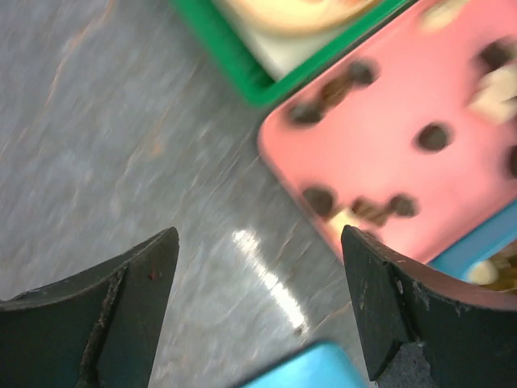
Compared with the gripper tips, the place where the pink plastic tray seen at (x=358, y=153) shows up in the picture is higher.
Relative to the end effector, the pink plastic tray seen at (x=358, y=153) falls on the right.
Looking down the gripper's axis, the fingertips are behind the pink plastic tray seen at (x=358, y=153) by 16.6 centimeters.
